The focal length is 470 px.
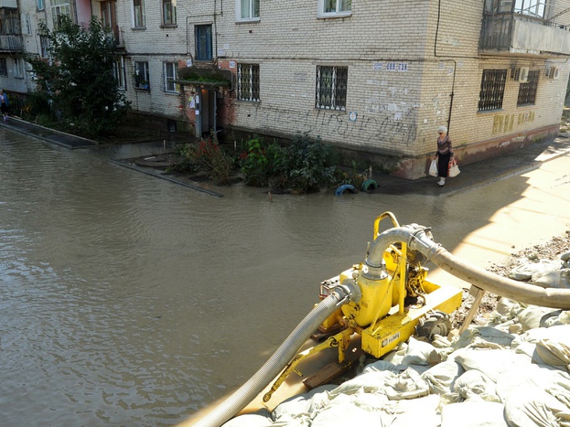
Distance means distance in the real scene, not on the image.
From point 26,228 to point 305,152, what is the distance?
20.4 ft

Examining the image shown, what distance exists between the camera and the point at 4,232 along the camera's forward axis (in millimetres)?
8401

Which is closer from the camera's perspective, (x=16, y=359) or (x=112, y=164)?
(x=16, y=359)

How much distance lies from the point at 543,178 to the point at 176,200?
9351mm

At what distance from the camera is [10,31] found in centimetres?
2874

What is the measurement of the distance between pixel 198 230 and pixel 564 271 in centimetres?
579

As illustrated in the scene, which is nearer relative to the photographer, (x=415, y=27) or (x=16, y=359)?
(x=16, y=359)

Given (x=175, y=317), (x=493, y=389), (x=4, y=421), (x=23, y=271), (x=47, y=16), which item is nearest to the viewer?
(x=493, y=389)

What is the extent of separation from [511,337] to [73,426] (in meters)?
4.08

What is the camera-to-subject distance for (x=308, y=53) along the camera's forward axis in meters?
13.3

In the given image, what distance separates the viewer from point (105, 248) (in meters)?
7.81

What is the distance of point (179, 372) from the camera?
4.80 meters

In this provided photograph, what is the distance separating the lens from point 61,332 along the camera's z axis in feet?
17.7

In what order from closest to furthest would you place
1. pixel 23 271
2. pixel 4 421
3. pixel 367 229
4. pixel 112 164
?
1. pixel 4 421
2. pixel 23 271
3. pixel 367 229
4. pixel 112 164

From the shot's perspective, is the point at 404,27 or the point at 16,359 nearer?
the point at 16,359

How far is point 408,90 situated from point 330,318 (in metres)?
7.85

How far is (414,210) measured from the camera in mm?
9634

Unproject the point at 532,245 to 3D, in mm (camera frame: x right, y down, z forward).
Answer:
(4138, 535, 7874)

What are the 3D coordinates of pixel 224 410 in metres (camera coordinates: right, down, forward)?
(-0.52, 1.68, 3.97)

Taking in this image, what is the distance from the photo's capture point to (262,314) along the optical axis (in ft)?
19.2

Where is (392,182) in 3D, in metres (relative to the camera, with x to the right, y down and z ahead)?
(2.66, -0.77, 11.53)

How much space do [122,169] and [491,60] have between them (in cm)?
1089

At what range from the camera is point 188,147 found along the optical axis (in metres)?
13.0
